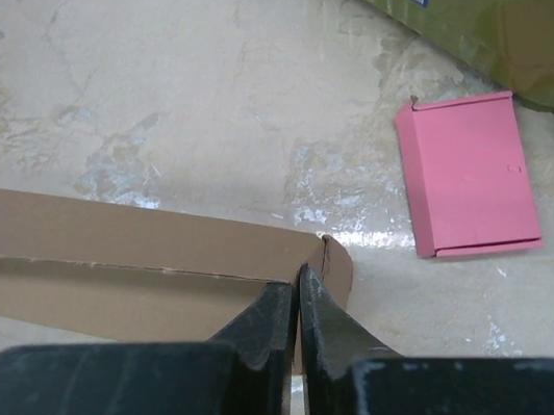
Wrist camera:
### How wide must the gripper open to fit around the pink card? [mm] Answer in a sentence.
The estimated width of the pink card is 94 mm.

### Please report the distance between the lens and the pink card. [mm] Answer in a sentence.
In this image, the depth of the pink card is roughly 326 mm.

